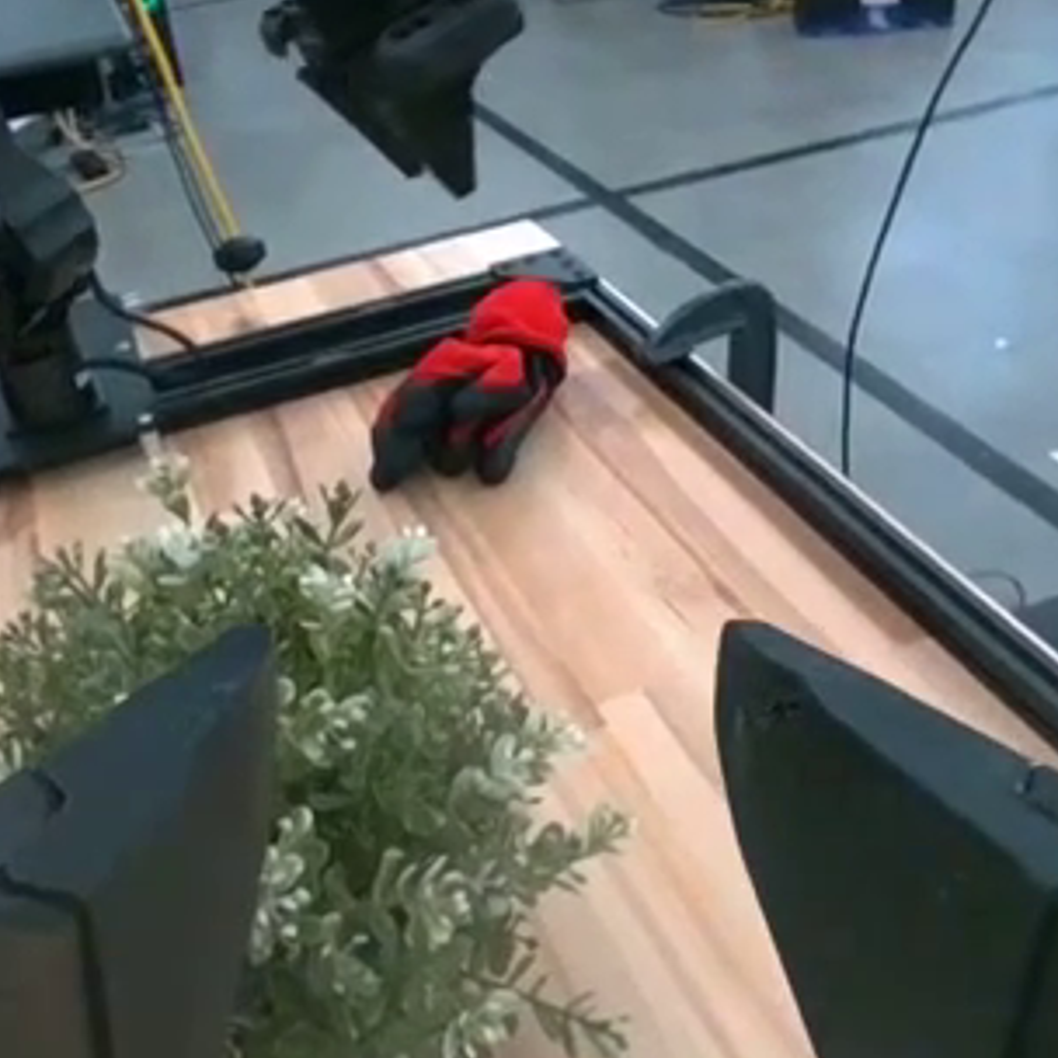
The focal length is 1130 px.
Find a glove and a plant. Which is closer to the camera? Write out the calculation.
Glove: at (457, 415), depth ≈ 62.9 cm
Plant: at (419, 857), depth ≈ 26.2 cm
Compare the depths: 26.2 < 62.9
Answer: plant
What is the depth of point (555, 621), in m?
0.55
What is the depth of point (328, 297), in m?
0.86
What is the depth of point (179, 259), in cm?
311.4
